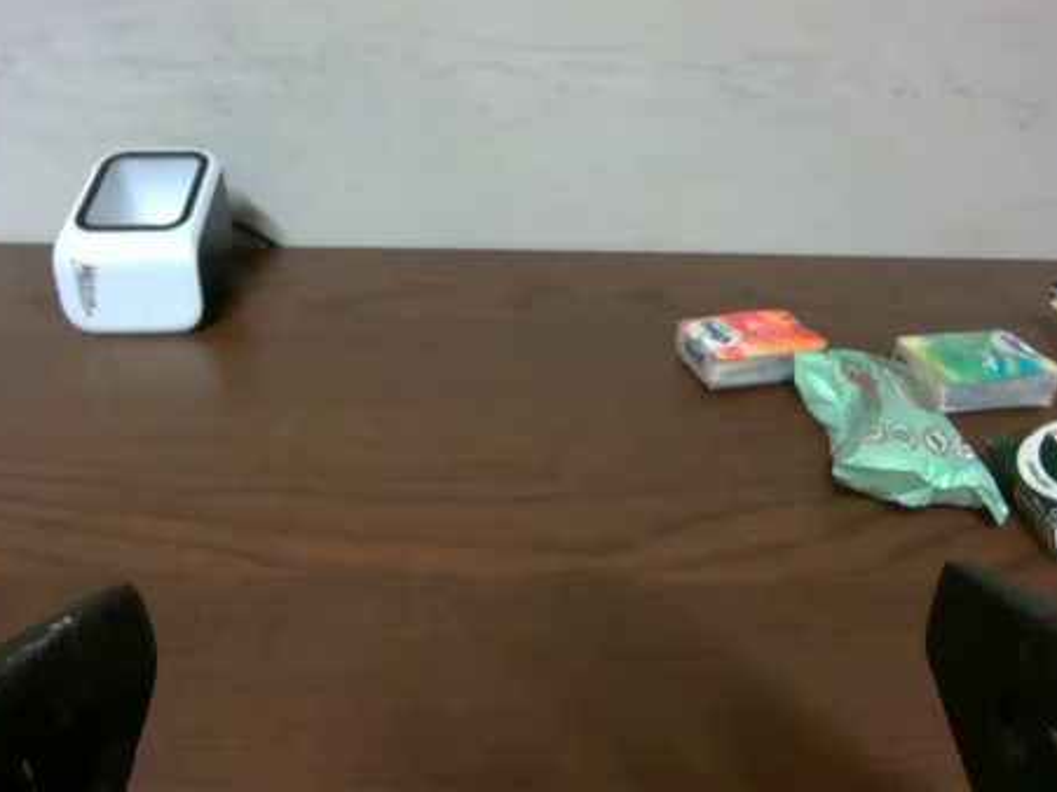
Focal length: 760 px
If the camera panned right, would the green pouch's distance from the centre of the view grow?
No
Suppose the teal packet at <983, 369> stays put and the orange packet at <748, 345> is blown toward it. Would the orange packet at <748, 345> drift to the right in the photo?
Yes
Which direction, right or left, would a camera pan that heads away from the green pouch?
Left
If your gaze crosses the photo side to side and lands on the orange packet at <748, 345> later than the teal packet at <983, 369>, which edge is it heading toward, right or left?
Left
